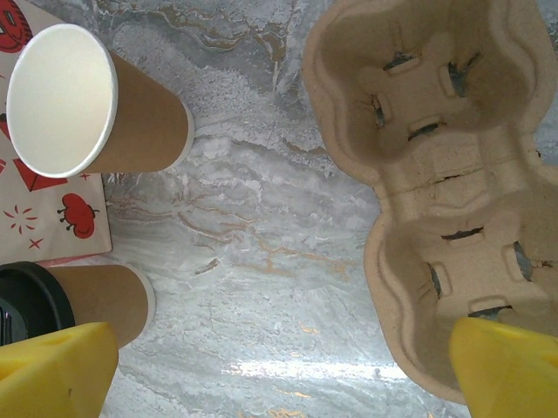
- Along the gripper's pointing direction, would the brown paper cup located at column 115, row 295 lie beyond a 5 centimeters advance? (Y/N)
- Y
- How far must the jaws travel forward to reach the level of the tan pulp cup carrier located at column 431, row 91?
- 13.9 centimeters
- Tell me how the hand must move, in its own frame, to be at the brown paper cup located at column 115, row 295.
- left 11.8 centimeters; down 8.7 centimeters; forward 12.3 centimeters
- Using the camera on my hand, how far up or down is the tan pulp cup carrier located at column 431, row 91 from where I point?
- up 5.0 centimeters
